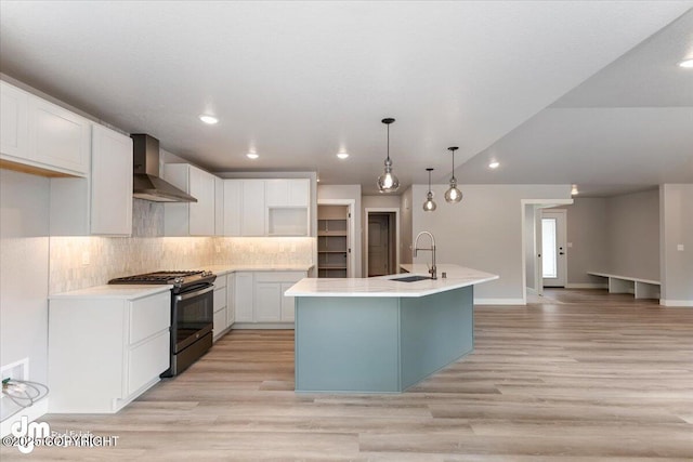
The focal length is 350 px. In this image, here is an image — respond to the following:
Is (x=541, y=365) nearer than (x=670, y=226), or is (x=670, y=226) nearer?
(x=541, y=365)

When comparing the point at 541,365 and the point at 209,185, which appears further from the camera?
the point at 209,185

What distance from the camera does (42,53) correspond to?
6.72 ft

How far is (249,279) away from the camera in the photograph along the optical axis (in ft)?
16.4

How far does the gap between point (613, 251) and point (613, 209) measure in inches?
40.7

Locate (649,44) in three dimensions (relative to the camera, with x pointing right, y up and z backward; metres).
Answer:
(1.97, 1.21, -2.29)

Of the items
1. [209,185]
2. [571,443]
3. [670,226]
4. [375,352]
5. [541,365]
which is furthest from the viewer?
[670,226]

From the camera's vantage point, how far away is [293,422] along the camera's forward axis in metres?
2.51

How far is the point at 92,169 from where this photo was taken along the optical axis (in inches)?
107

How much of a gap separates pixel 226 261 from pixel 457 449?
4389 mm

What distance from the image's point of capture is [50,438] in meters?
2.32

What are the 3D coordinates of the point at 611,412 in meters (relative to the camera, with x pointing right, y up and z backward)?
(1.98, -1.36, -2.63)

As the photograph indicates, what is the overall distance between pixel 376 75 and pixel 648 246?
833 centimetres

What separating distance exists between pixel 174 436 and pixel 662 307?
819 cm

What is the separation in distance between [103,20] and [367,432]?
111 inches

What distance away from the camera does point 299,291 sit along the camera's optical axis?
2875mm

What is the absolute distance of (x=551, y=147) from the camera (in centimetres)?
523

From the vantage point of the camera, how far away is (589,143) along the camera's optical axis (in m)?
5.08

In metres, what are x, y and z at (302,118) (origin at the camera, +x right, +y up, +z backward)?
(-0.39, 1.01, -3.15)

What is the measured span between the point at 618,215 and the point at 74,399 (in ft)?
34.4

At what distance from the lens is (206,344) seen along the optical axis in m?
3.96

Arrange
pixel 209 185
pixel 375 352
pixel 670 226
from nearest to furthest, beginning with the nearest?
pixel 375 352
pixel 209 185
pixel 670 226

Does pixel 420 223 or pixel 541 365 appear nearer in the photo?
pixel 541 365
